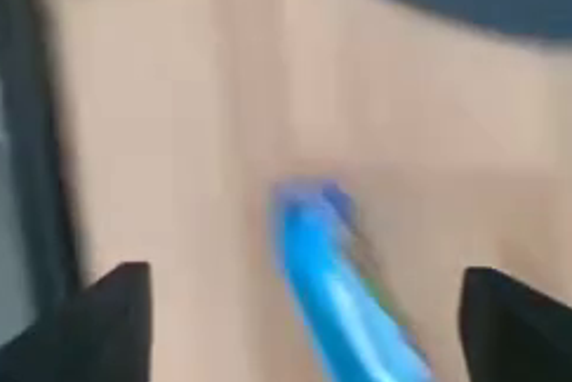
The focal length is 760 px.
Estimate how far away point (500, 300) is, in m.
0.09
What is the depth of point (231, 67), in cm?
30.2
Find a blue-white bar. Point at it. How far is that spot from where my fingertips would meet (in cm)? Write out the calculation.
Where the fingertips would meet: pixel (319, 288), depth ≈ 10.9 cm
Blue-white bar: pixel (370, 340), depth ≈ 27.8 cm
Forward = object depth - fingertip depth = 27.8 - 10.9 = 16.9 cm
Right of the fingertips ≈ 3.5 cm
Down from the fingertips ≈ 4.8 cm
Straight-line distance = √(forward² + right² + down²) = √(16.9² + 3.5² + 4.8²) = 17.9 cm
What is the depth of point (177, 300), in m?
0.32
